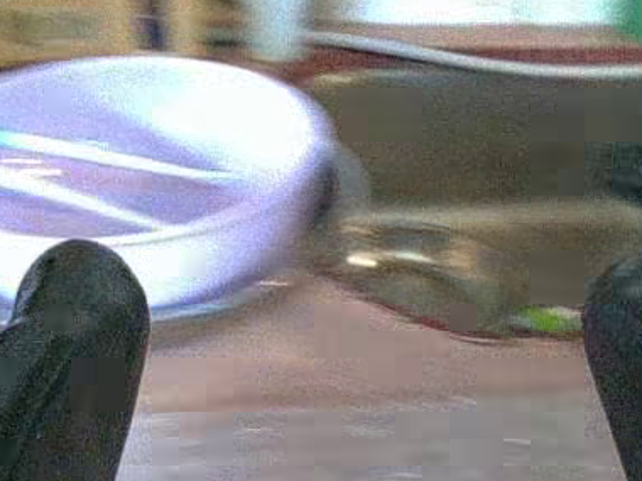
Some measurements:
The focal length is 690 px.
Comparing the spot at pixel <203, 252> and the spot at pixel <470, 242>, the more distant object is the spot at pixel <470, 242>.
Looking at the spot at pixel <497, 284> and the spot at pixel <88, 115>, the one further back is the spot at pixel <497, 284>.
The distance of the spot at pixel <470, 242> from the spot at pixel <2, 120> is about 41.0 cm.
Looking through the camera, the spot at pixel <382, 277> is about 53.9 cm away.
